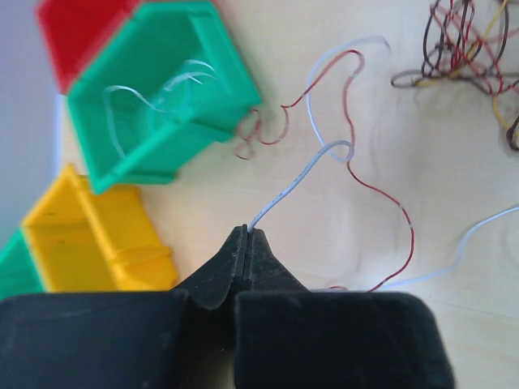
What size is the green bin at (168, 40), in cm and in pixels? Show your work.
True size ≈ 18.2 cm
Opposite edges: (77, 133), (236, 52)
Size in the image = √((236 - 77)² + (133 - 52)²) = 178 px
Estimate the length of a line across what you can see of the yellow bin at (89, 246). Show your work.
True size ≈ 15.3 cm
Opposite edges: (23, 229), (152, 226)
Size in the image = √((152 - 23)² + (229 - 226)²) = 129 px
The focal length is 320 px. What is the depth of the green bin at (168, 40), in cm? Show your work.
Distance = focal length · true size / size in the image = 320 · 18.2 / 178 = 32.7 cm
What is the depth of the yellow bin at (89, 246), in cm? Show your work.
Distance = focal length · true size / size in the image = 320 · 15.3 / 129 = 38.0 cm
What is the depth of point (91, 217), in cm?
31.6
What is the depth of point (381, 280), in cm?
26.3
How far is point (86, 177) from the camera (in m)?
0.335
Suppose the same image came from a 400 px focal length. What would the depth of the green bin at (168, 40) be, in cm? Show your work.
Distance = focal length · true size / size in the image = 400 · 18.2 / 178 = 40.9 cm
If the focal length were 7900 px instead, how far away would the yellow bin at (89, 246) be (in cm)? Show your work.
Distance = focal length · true size / size in the image = 7900 · 15.3 / 129 = 937.0 cm
